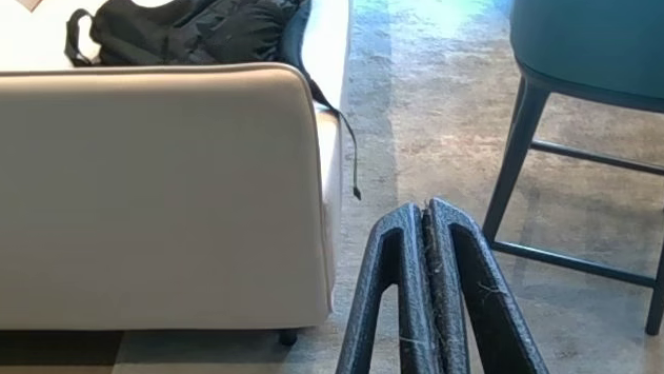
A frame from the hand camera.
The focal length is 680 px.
- what's the gap in depth from the surface at x=279, y=323 to the surface at x=391, y=111
No need to be exact. Say it as you would aloud.
- Two feet.
- what's the gap in depth from the surface at x=594, y=366 to the surface at x=390, y=38
No need to be exact. Say it as you would aloud.
- Three feet.
- Checking: how far is the surface at x=296, y=365 from the surface at x=391, y=111? No need to be exact. Say it as you would aloud.
- Three feet.
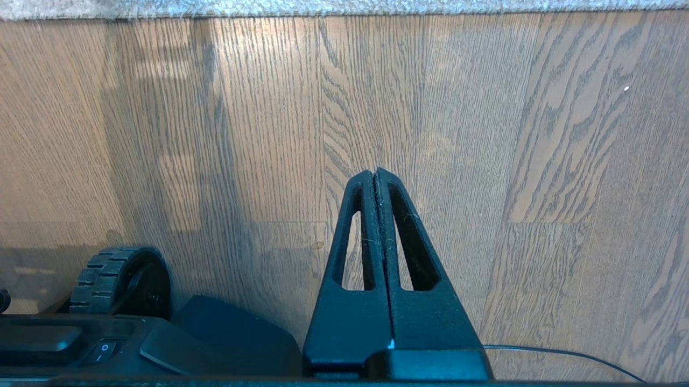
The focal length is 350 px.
- Checking: how far is the surface at x=355, y=49 from the surface at x=623, y=90? No need to be exact. Say it as you would aloud.
- One foot.
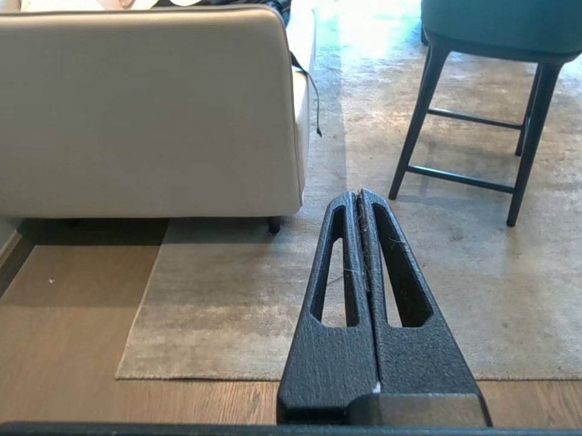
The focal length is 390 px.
- Checking: how far is the surface at x=327, y=123 from the surface at x=133, y=148? No need to be exact. Say it as you would aloud.
- Three feet.
